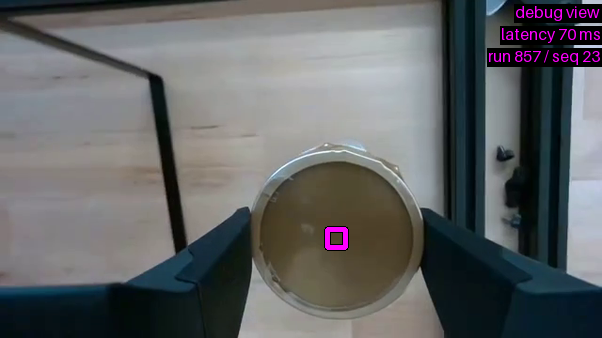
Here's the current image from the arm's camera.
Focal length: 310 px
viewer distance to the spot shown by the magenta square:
10 cm.
